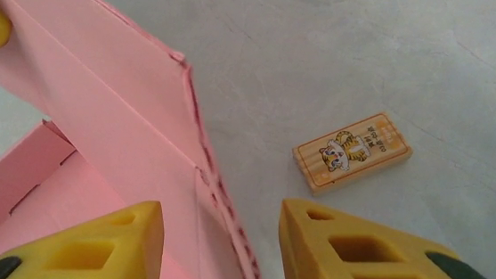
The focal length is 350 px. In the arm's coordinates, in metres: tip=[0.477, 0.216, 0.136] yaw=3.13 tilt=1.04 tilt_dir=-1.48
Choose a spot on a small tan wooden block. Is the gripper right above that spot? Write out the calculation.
Small tan wooden block: pixel (342, 156)
Spot straight below the gripper: (257, 268)
Offset right in the image: about 0.053 m
Offset up in the image: about 0.055 m
Image right, in the arm's axes = (cos(yaw), sin(yaw)) = (cos(3.13), sin(3.13)) = (-1.000, 0.012)
Image up, in the arm's axes = (-sin(yaw), cos(yaw)) = (-0.012, -1.000)
Move = offset right * image right + offset up * image up = 0.053 * (-1.000, 0.012) + 0.055 * (-0.012, -1.000) = (-0.054, -0.054) m
New position = tip + move = (0.477, 0.216) + (-0.054, -0.054) = (0.423, 0.162) m
Length of the move = sqrt((-0.054)^2 + (-0.054)^2) = 0.076 m
Lined up (within 0.02 m)? 0.076 >= 0.02, so no
